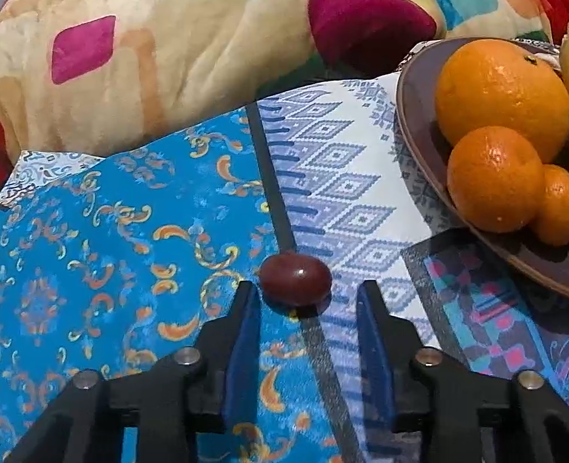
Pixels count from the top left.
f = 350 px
What's the range from the camera to pixel [276, 387] (cm)?
Answer:
approximately 11.3 cm
Do you see a blue cloth anywhere?
Answer:
yes
